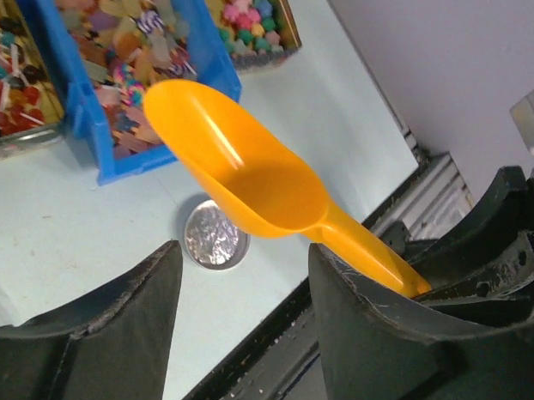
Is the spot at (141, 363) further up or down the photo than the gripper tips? down
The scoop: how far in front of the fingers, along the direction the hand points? 7.8 centimetres
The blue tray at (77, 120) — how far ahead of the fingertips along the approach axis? 19.5 centimetres
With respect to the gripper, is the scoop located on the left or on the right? right
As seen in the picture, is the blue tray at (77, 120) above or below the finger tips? above
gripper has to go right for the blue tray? nope
